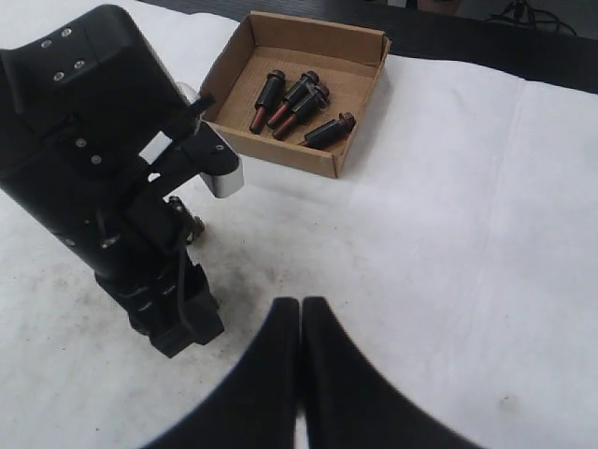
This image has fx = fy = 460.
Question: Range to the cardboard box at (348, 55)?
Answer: about 48.5cm

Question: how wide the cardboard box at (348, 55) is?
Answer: about 16.0cm

